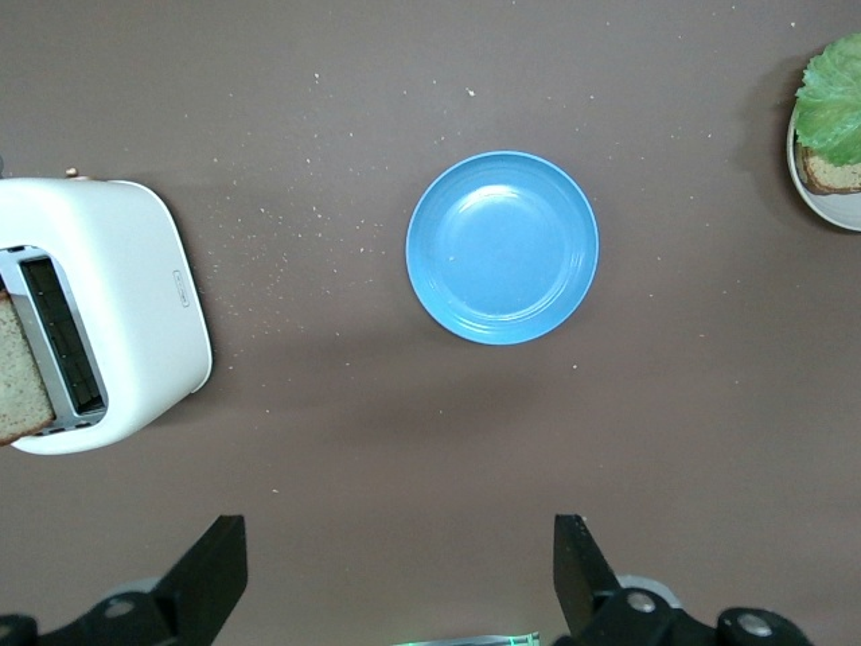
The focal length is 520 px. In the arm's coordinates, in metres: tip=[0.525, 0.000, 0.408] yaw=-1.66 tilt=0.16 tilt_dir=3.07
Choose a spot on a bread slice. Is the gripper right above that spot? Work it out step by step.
Bread slice: pixel (24, 404)
Going straight down, the gripper lands at: (422, 294)
Gap right in the image ~ -0.307 m
Gap up in the image ~ -0.049 m
Image right, in the arm's axes = (cos(yaw), sin(yaw)) = (cos(-1.66), sin(-1.66)) = (-0.089, -0.996)
Image up, in the arm's axes = (-sin(yaw), cos(yaw)) = (0.996, -0.089)
Move = gap right * image right + gap up * image up = -0.307 * (-0.089, -0.996) + (-0.049) * (0.996, -0.089) = (-0.021, 0.310) m
Goal = tip + move = (0.525, 0.000) + (-0.021, 0.310) = (0.504, 0.310) m
Length of the move = sqrt((-0.021)**2 + 0.310**2) = 0.311 m
Lined up (within 0.02 m)? 0.311 >= 0.02, so no
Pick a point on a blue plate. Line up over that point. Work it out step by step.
Blue plate: pixel (503, 229)
Going straight down, the gripper lands at: (422, 294)
Gap right in the image ~ 0.086 m
Gap up in the image ~ 0.064 m
Image right, in the arm's axes = (cos(yaw), sin(yaw)) = (cos(-1.66), sin(-1.66)) = (-0.089, -0.996)
Image up, in the arm's axes = (-sin(yaw), cos(yaw)) = (0.996, -0.089)
Move = gap right * image right + gap up * image up = 0.086 * (-0.089, -0.996) + 0.064 * (0.996, -0.089) = (0.056, -0.091) m
Goal = tip + move = (0.525, 0.000) + (0.056, -0.091) = (0.581, -0.091) m
Length of the move = sqrt(0.056**2 + (-0.091)**2) = 0.107 m
Lined up already (within 0.02 m)? 0.107 >= 0.02, so no
